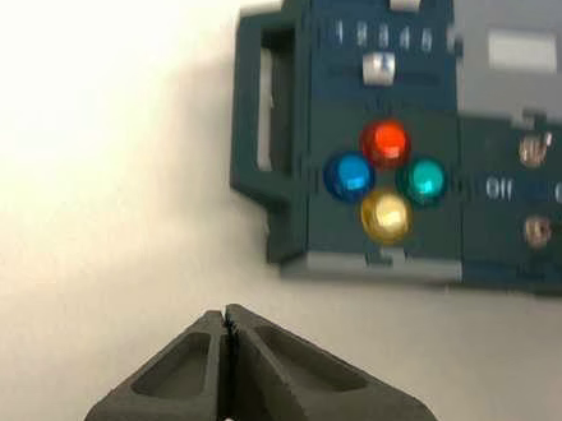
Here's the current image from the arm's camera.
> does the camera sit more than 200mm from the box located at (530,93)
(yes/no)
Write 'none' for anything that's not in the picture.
Yes.
